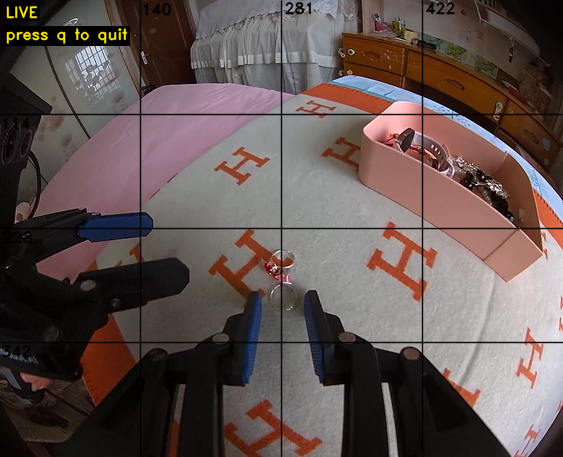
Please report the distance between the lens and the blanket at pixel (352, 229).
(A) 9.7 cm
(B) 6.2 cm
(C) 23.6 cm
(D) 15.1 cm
(D)
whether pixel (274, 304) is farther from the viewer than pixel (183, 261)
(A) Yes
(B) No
(B)
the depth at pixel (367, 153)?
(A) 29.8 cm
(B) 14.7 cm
(B)
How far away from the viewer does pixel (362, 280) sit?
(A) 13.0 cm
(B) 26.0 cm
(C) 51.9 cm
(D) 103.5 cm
(A)
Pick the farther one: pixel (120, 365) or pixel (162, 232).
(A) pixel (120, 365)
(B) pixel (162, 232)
(B)
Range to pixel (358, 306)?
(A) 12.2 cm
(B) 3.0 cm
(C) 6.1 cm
(A)
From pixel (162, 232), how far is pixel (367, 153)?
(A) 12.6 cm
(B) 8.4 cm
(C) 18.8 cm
(C)
